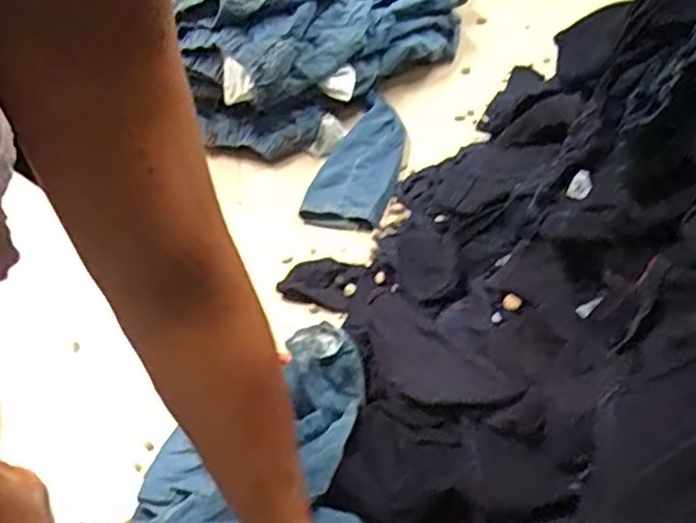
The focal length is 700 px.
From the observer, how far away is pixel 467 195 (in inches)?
43.19

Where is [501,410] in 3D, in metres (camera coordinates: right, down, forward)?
(0.152, 0.148, 0.698)

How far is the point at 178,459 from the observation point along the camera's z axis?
0.97 m

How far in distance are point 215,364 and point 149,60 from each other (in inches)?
7.16

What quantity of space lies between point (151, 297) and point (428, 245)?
76.2 centimetres

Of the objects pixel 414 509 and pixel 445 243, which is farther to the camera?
pixel 445 243

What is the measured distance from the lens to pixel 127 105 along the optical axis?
305mm

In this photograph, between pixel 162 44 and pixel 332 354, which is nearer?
pixel 162 44

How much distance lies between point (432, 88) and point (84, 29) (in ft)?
4.35

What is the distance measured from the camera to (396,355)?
867mm

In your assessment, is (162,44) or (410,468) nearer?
(162,44)

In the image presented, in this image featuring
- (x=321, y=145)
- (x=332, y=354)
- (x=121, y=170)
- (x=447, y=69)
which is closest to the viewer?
(x=121, y=170)

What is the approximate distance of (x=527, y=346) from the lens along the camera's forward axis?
741 millimetres

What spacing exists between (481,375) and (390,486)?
17.3 cm

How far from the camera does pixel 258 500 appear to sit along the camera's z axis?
1.483 feet

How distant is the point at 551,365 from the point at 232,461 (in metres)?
0.36

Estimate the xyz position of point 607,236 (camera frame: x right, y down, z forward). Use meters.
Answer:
(0.247, -0.024, 0.665)

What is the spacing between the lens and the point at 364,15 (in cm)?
147.1

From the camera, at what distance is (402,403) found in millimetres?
837

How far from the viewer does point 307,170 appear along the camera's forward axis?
1382 millimetres

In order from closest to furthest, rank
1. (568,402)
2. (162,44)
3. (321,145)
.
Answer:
(162,44)
(568,402)
(321,145)

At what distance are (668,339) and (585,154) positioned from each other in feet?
0.89

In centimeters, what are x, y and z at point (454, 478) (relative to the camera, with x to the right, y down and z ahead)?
(11.1, 22.6, 73.5)
